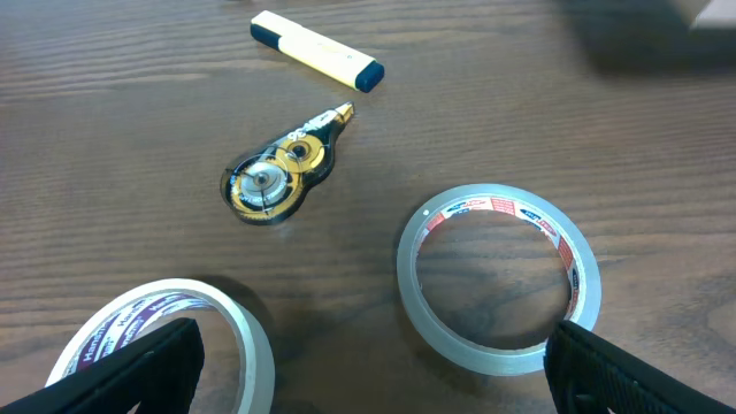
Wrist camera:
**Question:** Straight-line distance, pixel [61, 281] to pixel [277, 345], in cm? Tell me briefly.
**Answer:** Straight-line distance, pixel [61, 281] to pixel [277, 345]: 13.3 cm.

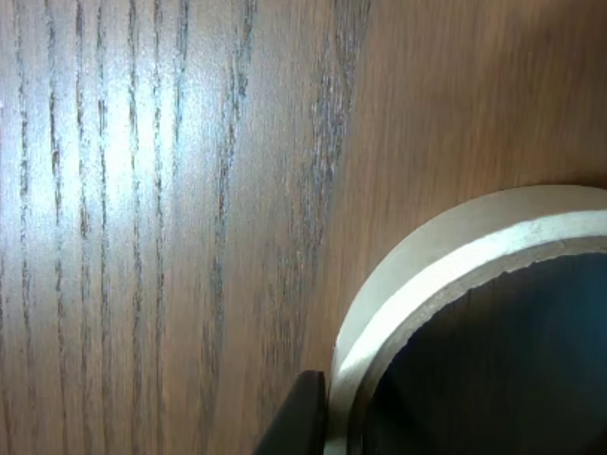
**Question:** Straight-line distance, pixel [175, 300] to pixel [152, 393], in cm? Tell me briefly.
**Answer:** Straight-line distance, pixel [175, 300] to pixel [152, 393]: 2.4 cm.

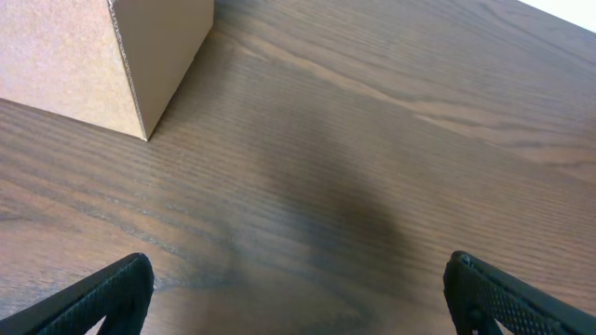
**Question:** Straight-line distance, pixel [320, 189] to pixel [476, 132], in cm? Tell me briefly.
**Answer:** Straight-line distance, pixel [320, 189] to pixel [476, 132]: 18.1 cm.

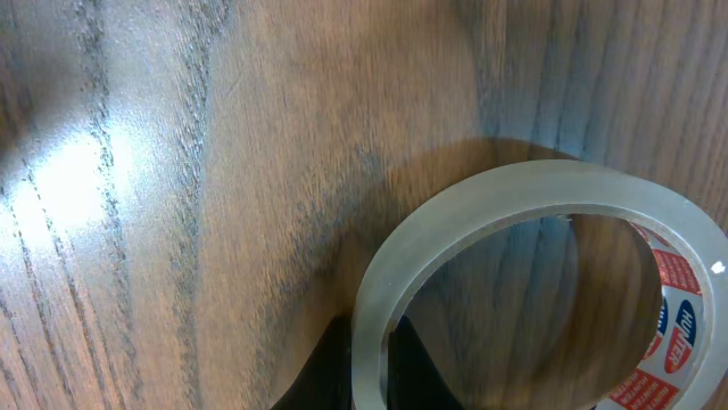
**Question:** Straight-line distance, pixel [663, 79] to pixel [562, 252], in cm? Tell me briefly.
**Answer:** Straight-line distance, pixel [663, 79] to pixel [562, 252]: 5.0 cm.

